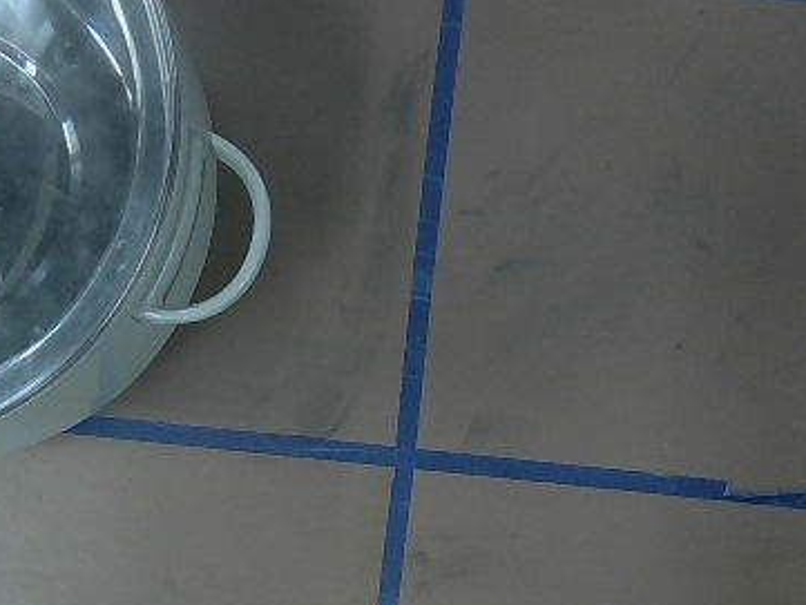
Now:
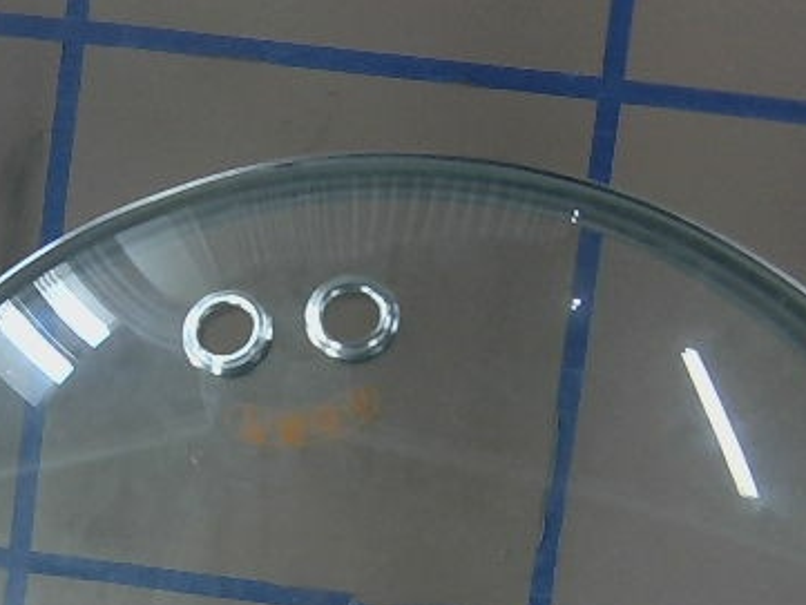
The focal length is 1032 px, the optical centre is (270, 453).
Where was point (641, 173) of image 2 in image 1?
out of view
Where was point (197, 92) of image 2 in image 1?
[575, 12]
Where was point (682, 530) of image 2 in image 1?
out of view
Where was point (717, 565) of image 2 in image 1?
out of view
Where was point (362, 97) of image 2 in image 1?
[730, 14]
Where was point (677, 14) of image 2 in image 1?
out of view
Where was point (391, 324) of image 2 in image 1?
out of view
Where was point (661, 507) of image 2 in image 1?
out of view
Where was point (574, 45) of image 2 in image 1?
out of view
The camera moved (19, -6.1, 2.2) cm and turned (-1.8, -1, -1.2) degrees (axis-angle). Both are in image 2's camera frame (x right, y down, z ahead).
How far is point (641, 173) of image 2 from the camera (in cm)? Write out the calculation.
Match in image 1: out of view, so can't triangulate
Estimated depth ≈ 44.8 cm
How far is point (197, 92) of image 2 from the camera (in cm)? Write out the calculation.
Match in image 1: (575, 12)
Lens distortion: small
Corrected for the turn = (575, 12) rotated by (1.8, 1, 1.2) degrees = (609, -23)
Parallax in x = 609 - 197 = 412 px
Pixels from centre = 609 - 270 = 339 px
Depth = (focal length * move right - pixels from centre * move ahead) / parallax = (1032 * 19 - 339 * 2.2) / 412 = (19608 - 745.8) / 412 = 18862.2 / 412 = 45.8 cm
